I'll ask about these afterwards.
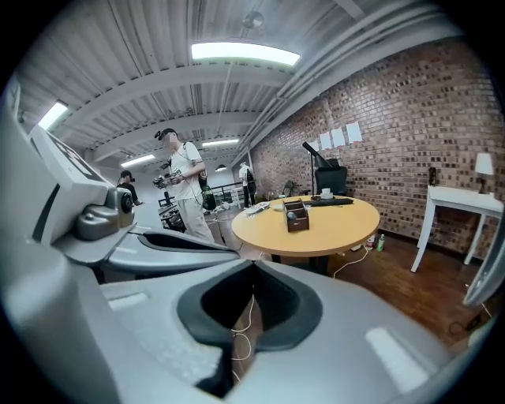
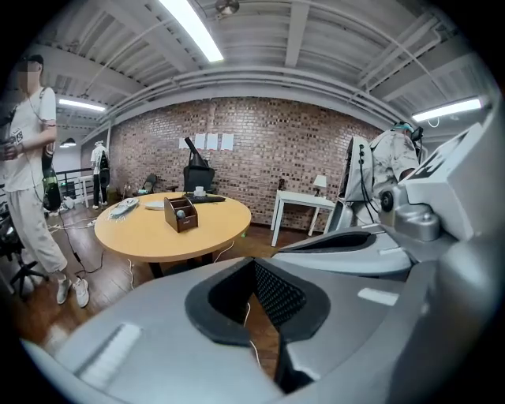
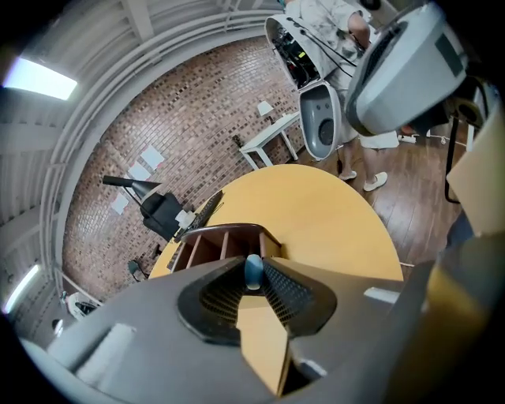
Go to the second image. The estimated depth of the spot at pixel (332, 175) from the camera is 1.93 metres.
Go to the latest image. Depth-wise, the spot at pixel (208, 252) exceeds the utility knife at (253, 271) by 0.08 metres.
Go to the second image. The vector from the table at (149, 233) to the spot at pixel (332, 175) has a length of 2.52 metres.
